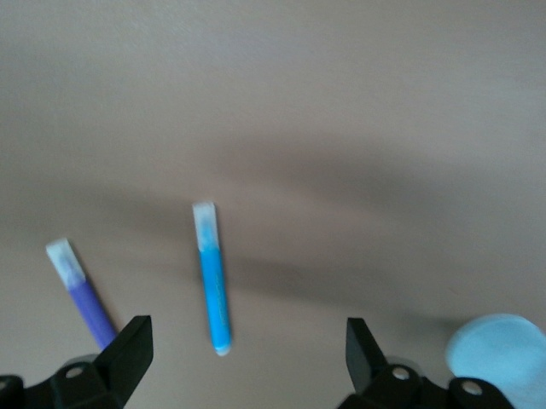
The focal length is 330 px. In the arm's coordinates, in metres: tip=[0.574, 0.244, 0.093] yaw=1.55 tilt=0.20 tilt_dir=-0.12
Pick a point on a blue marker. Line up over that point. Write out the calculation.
Blue marker: at (215, 296)
Where the gripper would land: (262, 243)
Offset right in the picture ≈ -0.038 m
Offset up in the picture ≈ -0.044 m
Picture right, in the arm's axes = (cos(yaw), sin(yaw)) = (cos(1.55), sin(1.55)) = (0.021, 1.000)
Picture up, in the arm's axes = (-sin(yaw), cos(yaw)) = (-1.000, 0.021)
Move = offset right · picture right + offset up · picture up = -0.038 · (0.021, 1.000) + (-0.044) · (-1.000, 0.021) = (0.043, -0.039) m
New position = tip + move = (0.574, 0.244) + (0.043, -0.039) = (0.617, 0.205) m
Distance to move = √(0.043² + (-0.039)²) = 0.058 m
Lined up before moving (within 0.02 m)? 0.058 ≥ 0.02, so no
